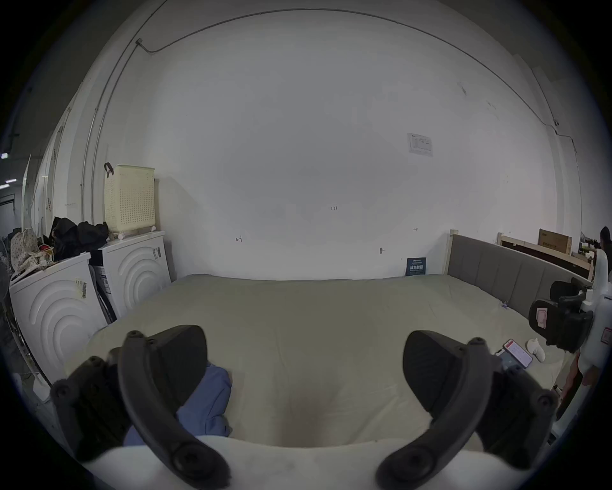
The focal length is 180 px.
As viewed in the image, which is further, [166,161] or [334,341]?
[166,161]

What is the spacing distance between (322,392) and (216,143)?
4.796 feet

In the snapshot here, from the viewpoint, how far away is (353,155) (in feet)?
3.506

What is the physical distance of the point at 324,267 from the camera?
121.6cm

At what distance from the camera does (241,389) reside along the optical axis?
36.6cm

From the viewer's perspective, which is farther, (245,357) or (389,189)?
(389,189)

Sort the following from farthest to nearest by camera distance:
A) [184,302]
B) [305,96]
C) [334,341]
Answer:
[305,96] > [184,302] > [334,341]

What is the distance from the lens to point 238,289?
1.003m

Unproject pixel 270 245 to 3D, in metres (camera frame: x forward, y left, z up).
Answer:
(1.191, 0.240, 0.004)

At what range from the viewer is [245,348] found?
20.89 inches

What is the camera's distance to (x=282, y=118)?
1014mm

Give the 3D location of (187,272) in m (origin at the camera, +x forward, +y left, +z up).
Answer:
(1.242, 0.956, -0.212)

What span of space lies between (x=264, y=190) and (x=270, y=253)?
0.415 m

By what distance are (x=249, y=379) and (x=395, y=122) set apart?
1.612 m

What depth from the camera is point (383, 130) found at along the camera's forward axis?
3.359ft

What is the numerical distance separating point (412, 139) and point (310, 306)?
1327mm

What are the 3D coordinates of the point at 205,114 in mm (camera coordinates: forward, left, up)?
(988, 758, 987)

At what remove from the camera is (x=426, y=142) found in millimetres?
1027

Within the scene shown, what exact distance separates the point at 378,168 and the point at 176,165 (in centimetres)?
148.9

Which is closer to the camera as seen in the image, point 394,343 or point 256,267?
point 394,343

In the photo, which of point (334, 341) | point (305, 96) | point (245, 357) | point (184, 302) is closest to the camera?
point (245, 357)

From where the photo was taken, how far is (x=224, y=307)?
789mm

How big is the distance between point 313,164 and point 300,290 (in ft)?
2.575
